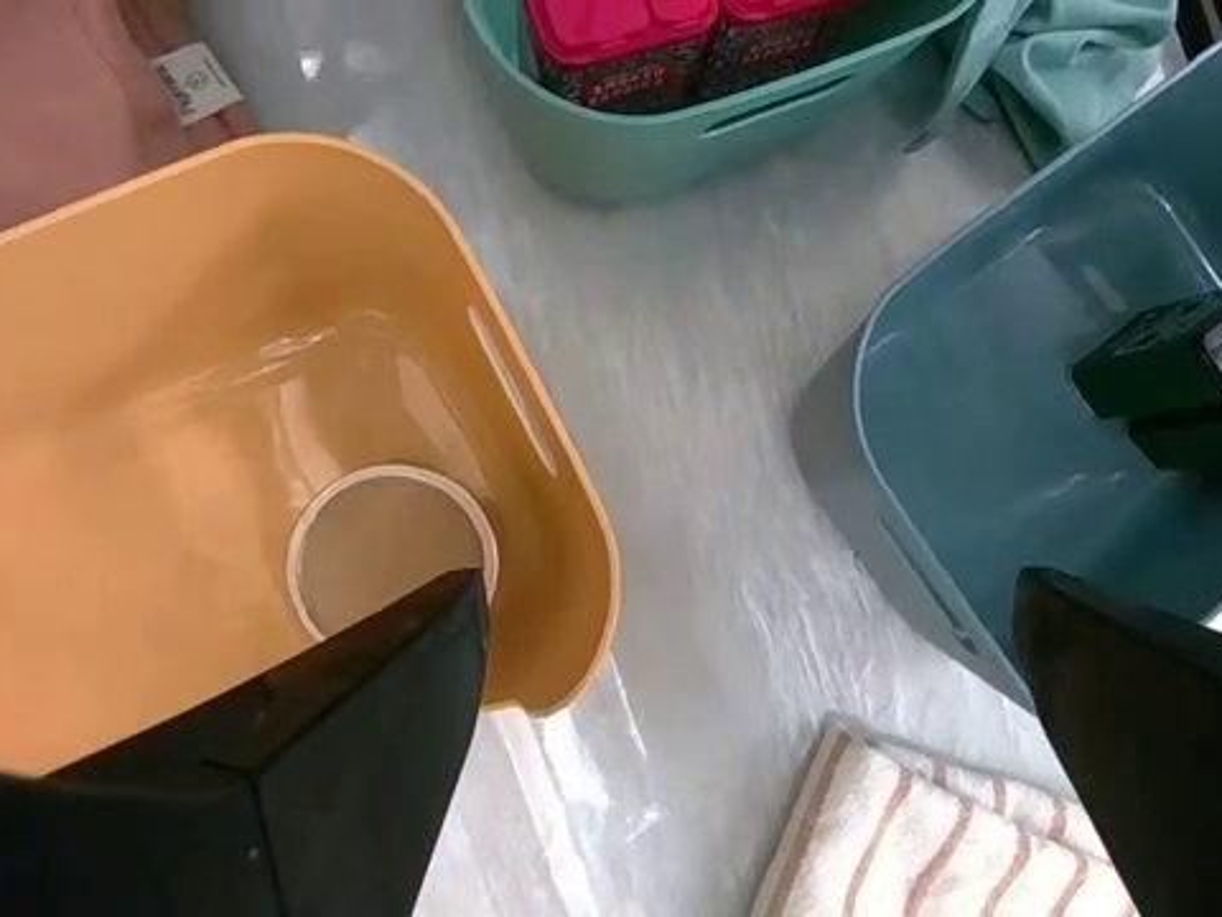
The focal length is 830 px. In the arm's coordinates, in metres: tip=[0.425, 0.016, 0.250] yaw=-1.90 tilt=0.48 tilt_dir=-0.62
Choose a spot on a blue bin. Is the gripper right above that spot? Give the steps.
Blue bin: at (1001, 459)
Where the gripper would land: (613, 557)
Offset right in the picture ≈ 0.185 m
Offset up in the picture ≈ 0.046 m
Picture right, in the arm's axes = (cos(yaw), sin(yaw)) = (cos(-1.90), sin(-1.90)) = (-0.323, -0.946)
Picture up, in the arm's axes = (-sin(yaw), cos(yaw)) = (0.946, -0.323)
Move = offset right · picture right + offset up · picture up = 0.185 · (-0.323, -0.946) + 0.046 · (0.946, -0.323) = (-0.016, -0.190) m
Target = tip + move = (0.425, 0.016) + (-0.016, -0.190) = (0.409, -0.174) m
Distance to move = √((-0.016)² + (-0.190)²) = 0.191 m
Lined up (within 0.02 m)? 0.191 ≥ 0.02, so no
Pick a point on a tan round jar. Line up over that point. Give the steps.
Tan round jar: at (390, 551)
Where the gripper would land: (613, 557)
Offset right in the picture ≈ -0.073 m
Offset up in the picture ≈ 0.005 m
Picture right, in the arm's axes = (cos(yaw), sin(yaw)) = (cos(-1.90), sin(-1.90)) = (-0.323, -0.946)
Picture up, in the arm's axes = (-sin(yaw), cos(yaw)) = (0.946, -0.323)
Move = offset right · picture right + offset up · picture up = -0.073 · (-0.323, -0.946) + 0.005 · (0.946, -0.323) = (0.028, 0.067) m
Target = tip + move = (0.425, 0.016) + (0.028, 0.067) = (0.453, 0.083) m
Distance to move = √(0.028² + 0.067²) = 0.073 m
Lined up before the move (within 0.02 m)? 0.073 ≥ 0.02, so no
